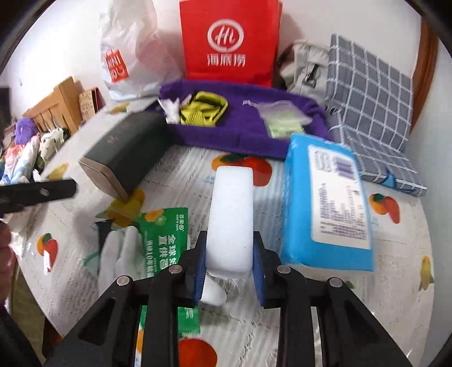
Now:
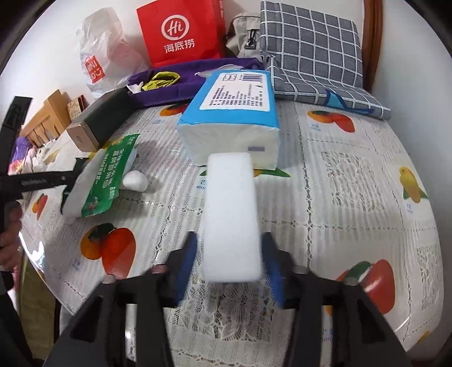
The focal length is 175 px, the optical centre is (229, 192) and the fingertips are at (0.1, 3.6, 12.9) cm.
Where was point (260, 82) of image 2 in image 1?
[355, 182]
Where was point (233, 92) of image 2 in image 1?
[337, 205]
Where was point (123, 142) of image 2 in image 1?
[169, 221]
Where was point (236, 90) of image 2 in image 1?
[339, 200]
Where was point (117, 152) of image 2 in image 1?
[164, 238]
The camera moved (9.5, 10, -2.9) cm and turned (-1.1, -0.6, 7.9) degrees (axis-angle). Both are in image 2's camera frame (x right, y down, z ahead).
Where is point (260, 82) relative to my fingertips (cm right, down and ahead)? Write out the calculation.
Match in image 1: (355, 182)
Lens distortion: too large to triangulate
Depth by eye ≈ 17.6 cm
Right of the camera ≈ 3.7 cm
Down from the camera ≈ -13.0 cm
Offset = (right, down, depth) - fingertips = (3.7, -13.0, 17.6) - (0.1, 3.6, 12.9) = (3.6, -16.6, 4.7) cm
Would the fingertips close on that exact spot? no
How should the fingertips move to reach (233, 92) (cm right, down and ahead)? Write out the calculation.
Match in image 1: (337, 205)
Lens distortion: too large to triangulate
Depth by eye ≈ 16.1 cm
Right of the camera ≈ 0.4 cm
Down from the camera ≈ -10.4 cm
Offset = (right, down, depth) - fingertips = (0.4, -10.4, 16.1) - (0.1, 3.6, 12.9) = (0.3, -14.0, 3.2) cm
Would the fingertips close on that exact spot? no
